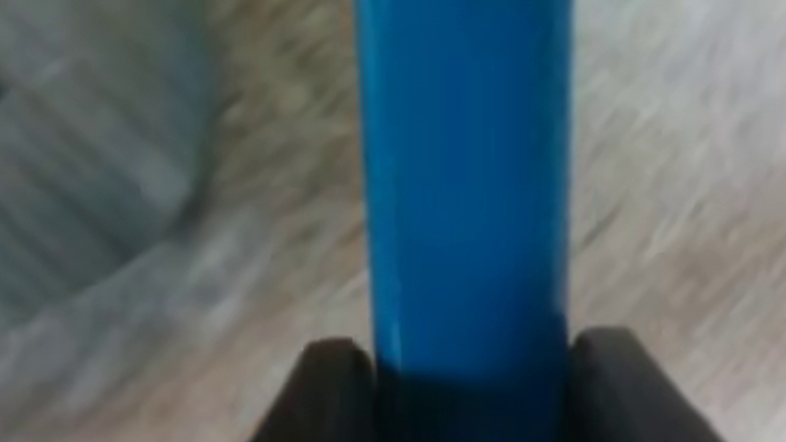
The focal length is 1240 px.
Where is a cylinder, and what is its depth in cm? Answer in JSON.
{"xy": [465, 149], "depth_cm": 8.2}
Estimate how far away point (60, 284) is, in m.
0.136
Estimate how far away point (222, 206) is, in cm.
16.4
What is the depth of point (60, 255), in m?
0.135
